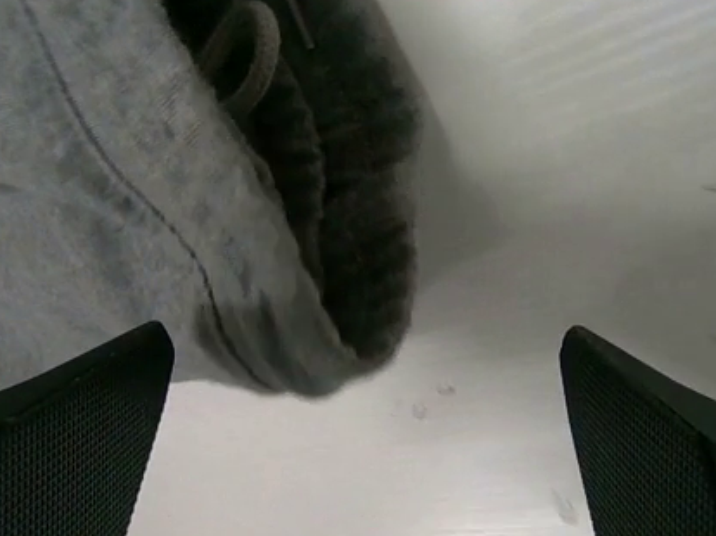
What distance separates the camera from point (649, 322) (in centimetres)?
15.4

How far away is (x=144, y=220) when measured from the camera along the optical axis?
0.594 feet

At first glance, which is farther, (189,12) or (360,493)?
(360,493)

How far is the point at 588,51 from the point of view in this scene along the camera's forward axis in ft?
0.427

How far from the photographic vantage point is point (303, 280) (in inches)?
6.50

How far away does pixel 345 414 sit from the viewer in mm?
230

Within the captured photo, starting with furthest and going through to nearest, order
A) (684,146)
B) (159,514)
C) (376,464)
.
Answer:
1. (159,514)
2. (376,464)
3. (684,146)

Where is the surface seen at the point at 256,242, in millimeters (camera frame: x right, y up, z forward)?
(-24, 6, 163)

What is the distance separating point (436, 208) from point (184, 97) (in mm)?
65

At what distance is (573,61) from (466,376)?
9.5cm

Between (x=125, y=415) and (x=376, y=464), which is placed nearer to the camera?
(x=125, y=415)

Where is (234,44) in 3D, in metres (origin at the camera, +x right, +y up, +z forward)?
(-0.029, 0.052, 0.159)

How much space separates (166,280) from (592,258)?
111 mm

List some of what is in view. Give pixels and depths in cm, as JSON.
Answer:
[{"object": "drawstring", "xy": [229, 28], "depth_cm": 15.7}, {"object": "waistband", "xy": [343, 182], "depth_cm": 17.1}]

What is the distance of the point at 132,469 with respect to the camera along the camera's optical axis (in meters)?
0.130

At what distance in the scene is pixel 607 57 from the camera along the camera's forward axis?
5.07 inches

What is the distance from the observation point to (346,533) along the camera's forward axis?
0.886ft
